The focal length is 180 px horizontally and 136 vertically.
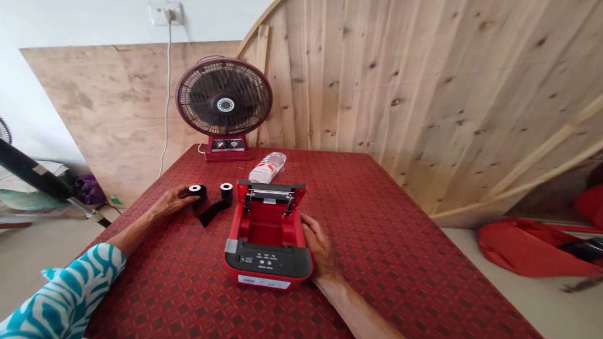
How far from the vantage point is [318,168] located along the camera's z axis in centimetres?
68.9

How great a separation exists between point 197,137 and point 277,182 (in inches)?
23.24

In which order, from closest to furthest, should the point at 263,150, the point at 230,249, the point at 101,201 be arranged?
the point at 230,249
the point at 263,150
the point at 101,201

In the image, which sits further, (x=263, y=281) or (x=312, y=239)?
(x=312, y=239)

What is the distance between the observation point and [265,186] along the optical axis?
12.51 inches

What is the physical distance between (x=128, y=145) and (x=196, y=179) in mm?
708

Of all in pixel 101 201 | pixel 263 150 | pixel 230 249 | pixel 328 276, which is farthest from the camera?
pixel 101 201

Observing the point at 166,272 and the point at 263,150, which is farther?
the point at 263,150

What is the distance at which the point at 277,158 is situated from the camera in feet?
1.93

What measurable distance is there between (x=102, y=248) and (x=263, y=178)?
39.1cm

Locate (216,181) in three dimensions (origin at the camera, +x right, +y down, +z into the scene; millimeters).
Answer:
(-248, 52, 504)

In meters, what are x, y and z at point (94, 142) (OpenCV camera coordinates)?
(-1.116, -0.199, 0.674)

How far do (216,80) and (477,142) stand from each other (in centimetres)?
125.5

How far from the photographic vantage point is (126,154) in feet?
2.54

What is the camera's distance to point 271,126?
2.734ft

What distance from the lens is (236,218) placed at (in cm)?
31.4

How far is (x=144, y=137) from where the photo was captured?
0.74m

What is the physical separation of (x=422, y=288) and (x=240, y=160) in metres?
0.55

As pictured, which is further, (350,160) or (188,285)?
(350,160)

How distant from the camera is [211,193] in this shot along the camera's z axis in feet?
1.50

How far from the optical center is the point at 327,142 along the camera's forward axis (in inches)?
37.80

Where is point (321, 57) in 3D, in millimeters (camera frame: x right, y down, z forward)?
(68, -543, 713)

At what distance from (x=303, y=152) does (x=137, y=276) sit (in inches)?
27.31
